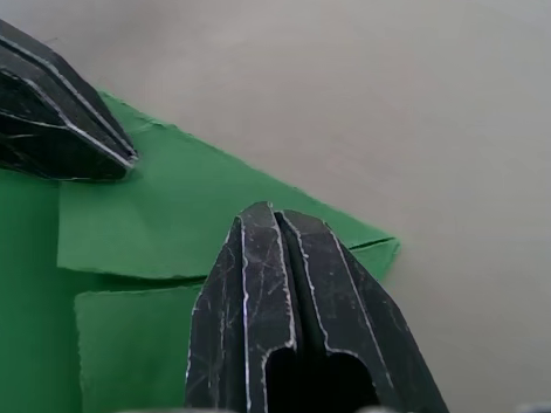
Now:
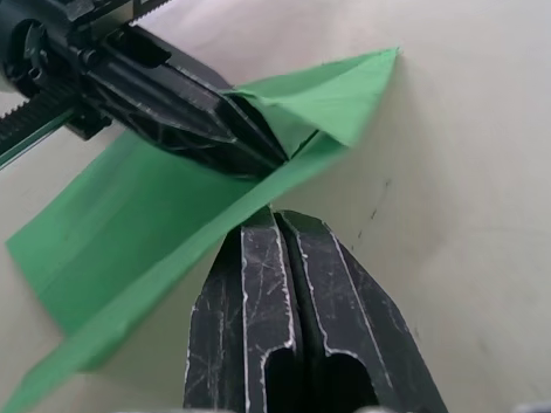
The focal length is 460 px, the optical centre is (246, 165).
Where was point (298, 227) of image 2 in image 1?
on the gripper
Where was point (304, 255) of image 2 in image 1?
on the gripper
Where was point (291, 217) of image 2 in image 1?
on the gripper
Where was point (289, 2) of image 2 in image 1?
[149, 19]
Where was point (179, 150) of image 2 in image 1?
moved
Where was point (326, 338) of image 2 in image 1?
on the gripper
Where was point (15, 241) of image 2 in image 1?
out of view
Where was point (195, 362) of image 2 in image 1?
on the gripper
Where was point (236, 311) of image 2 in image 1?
on the gripper
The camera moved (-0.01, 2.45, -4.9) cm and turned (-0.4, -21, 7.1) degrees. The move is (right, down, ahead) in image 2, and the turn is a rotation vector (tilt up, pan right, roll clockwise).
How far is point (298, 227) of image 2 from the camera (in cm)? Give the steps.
Match in image 1: it moves with the camera, so can't triangulate
Estimated depth ≈ 7.9 cm
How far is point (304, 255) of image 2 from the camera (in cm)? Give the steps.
Match in image 1: it moves with the camera, so can't triangulate
Estimated depth ≈ 7.2 cm
